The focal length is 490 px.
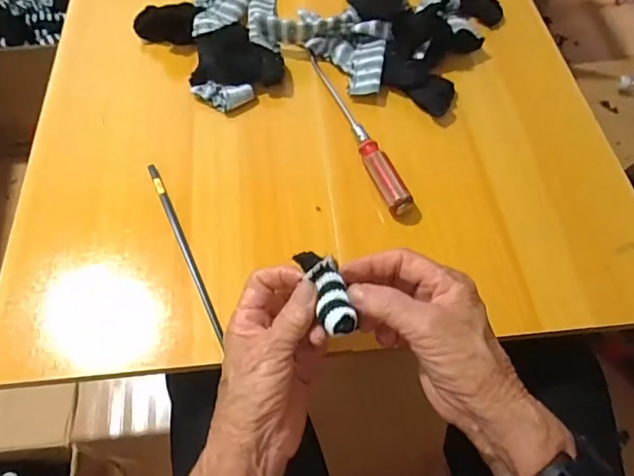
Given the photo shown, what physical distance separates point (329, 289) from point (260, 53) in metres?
0.327

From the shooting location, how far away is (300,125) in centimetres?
52.3

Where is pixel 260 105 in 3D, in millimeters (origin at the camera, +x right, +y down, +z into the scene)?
(-61, -144, 538)

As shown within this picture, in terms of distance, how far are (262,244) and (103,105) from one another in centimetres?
25.7

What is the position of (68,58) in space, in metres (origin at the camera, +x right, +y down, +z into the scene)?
(-0.291, -0.210, 0.576)

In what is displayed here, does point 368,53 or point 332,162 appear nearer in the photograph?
point 332,162

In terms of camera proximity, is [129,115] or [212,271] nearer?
[212,271]

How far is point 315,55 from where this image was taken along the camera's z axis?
57.4 cm

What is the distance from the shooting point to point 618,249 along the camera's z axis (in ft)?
1.459

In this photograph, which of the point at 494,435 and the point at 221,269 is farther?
the point at 221,269

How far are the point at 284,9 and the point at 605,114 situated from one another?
0.942 metres

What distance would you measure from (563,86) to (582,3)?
97.3 cm

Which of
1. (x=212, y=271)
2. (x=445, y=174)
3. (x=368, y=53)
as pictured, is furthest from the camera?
(x=368, y=53)

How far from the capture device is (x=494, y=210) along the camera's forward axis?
0.470m

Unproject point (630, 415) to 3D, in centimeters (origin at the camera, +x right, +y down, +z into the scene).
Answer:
(56.3, 31.9, 88.1)

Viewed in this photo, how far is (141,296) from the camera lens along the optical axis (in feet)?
1.392

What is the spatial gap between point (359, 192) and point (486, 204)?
0.124 m

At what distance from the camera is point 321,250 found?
44.6 cm

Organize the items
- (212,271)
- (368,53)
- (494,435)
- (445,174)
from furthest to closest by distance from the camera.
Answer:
(368,53) > (445,174) > (212,271) > (494,435)

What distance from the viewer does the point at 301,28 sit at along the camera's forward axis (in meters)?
0.548

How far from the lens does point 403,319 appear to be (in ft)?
1.002

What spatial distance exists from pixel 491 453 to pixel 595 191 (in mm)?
304

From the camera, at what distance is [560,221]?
462 mm
